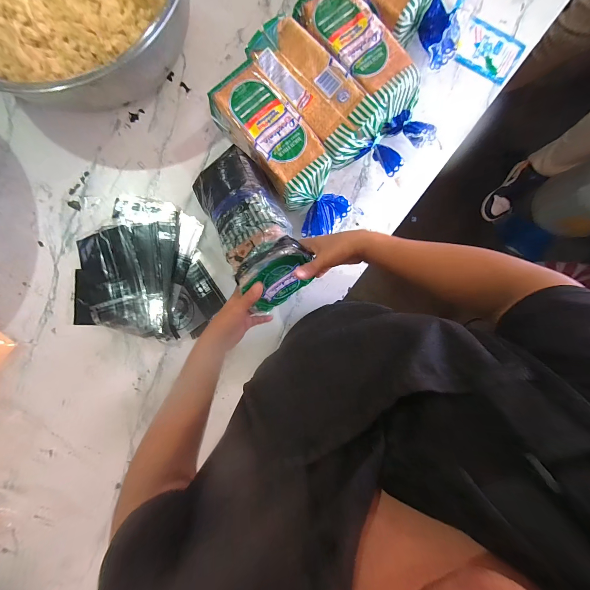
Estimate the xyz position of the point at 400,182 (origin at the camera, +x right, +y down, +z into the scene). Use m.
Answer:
(0.245, -0.260, 0.589)

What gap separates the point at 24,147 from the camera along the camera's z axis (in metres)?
0.596

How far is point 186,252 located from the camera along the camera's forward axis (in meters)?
0.577

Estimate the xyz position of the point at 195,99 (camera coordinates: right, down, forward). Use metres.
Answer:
(-0.231, -0.454, 0.589)

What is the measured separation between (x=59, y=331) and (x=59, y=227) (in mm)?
238

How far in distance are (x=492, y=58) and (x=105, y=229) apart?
967mm

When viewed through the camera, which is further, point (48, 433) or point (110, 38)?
point (48, 433)

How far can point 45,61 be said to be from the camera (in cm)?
49.3

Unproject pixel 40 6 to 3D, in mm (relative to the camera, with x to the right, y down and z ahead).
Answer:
(-483, -546, 481)

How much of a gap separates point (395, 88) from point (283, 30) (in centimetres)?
24.2

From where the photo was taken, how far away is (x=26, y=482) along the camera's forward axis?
0.573 m

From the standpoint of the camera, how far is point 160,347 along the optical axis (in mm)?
577

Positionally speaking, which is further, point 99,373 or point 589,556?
point 99,373

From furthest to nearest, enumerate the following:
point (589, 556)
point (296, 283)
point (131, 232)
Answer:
1. point (131, 232)
2. point (296, 283)
3. point (589, 556)

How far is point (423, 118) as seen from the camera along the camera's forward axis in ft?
1.923

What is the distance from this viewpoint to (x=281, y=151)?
0.488 m

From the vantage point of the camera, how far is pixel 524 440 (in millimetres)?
138

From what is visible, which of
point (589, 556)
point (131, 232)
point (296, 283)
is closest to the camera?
point (589, 556)

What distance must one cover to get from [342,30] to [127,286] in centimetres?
67.9

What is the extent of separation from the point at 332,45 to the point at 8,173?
76.8 centimetres

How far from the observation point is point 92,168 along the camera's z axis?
0.587 meters

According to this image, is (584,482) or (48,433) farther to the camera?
(48,433)

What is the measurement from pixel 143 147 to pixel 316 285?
515 mm
